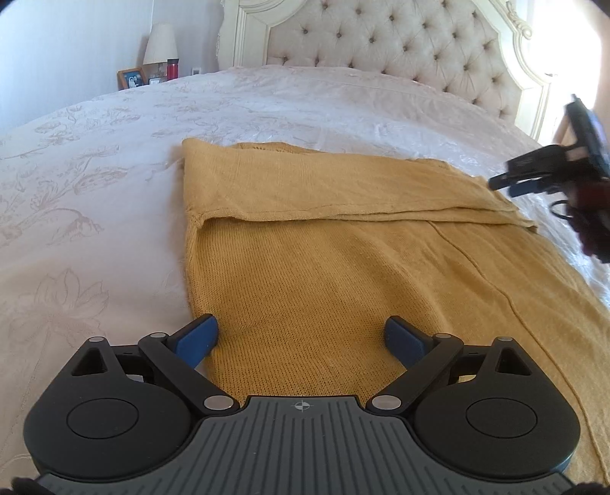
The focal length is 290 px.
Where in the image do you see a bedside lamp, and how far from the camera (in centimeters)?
(160, 43), 105.4 centimeters

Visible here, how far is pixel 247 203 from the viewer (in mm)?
208

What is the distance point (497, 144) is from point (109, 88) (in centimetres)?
178.4

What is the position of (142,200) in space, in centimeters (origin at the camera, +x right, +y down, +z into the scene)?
(-12.8, -4.4, 19.7)

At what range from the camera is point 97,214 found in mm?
176

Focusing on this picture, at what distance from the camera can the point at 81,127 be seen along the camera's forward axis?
34.6 cm

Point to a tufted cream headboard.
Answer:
[400, 50]

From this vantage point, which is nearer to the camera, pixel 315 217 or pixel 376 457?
pixel 376 457

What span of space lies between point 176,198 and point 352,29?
1.314 metres

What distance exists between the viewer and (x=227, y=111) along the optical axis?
0.460 metres

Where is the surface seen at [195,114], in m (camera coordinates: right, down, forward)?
(-0.190, -0.249, 0.428)

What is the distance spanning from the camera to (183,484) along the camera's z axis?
3.5cm

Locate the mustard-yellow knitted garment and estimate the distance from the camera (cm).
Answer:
(324, 274), 16.2 cm

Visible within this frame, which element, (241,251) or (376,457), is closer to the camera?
(376,457)

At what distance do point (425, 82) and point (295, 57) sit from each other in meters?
0.631

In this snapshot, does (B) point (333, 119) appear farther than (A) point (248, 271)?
Yes

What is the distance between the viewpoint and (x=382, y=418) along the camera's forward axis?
5.6cm

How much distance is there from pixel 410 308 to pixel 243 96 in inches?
26.66

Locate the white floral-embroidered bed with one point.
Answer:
(95, 160)

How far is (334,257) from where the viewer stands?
0.176 m

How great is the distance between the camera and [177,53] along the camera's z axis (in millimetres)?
1219
